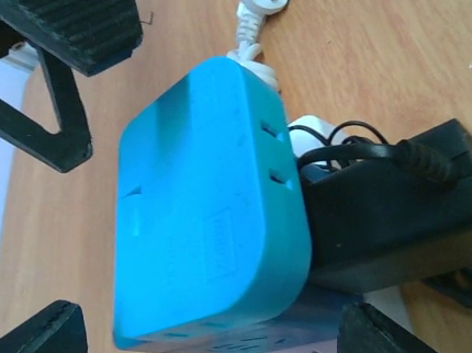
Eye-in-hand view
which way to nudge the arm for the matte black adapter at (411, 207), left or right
Hmm, right.
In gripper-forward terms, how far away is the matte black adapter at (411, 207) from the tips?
Something like 1.7 cm.
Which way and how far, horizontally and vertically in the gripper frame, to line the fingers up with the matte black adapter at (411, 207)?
Move 4.6 cm to the right and 2.1 cm up.
